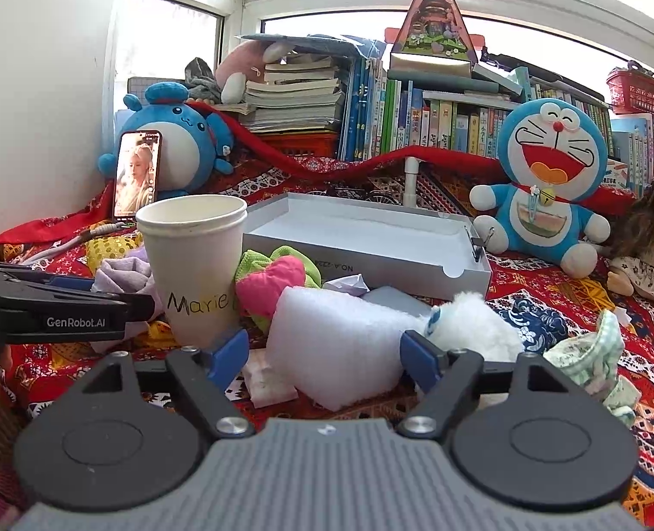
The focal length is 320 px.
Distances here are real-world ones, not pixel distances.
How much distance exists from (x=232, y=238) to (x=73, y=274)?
0.26 metres

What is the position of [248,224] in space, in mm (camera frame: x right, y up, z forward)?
(-106, 55, 424)

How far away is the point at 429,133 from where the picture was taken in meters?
0.56

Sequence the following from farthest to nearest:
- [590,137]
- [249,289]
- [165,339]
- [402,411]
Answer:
[590,137]
[165,339]
[249,289]
[402,411]

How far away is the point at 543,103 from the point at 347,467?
489 millimetres

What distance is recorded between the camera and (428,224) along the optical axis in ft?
1.58

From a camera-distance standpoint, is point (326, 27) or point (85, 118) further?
point (326, 27)

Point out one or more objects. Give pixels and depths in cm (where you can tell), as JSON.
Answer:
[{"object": "propped phone", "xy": [137, 175], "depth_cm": 46.2}, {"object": "white foam block", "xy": [340, 339], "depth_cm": 14.8}, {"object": "green checked cloth", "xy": [595, 356], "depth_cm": 12.6}, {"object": "doll", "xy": [651, 240]}, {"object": "open grey box", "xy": [366, 240], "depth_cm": 42.7}, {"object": "blue round plush", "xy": [180, 145], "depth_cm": 51.2}]

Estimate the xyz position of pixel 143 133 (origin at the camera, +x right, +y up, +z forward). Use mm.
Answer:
(-322, 229, 461)

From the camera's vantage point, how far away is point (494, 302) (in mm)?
284

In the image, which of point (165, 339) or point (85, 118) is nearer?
point (165, 339)

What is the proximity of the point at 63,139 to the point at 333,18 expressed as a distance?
73.1 cm

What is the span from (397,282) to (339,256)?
2.32 inches

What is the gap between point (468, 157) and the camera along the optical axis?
489mm

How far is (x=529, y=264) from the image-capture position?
386 millimetres

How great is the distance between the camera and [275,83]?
1.880ft

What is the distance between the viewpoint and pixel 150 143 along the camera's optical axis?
46.7cm

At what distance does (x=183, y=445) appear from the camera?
0.158ft
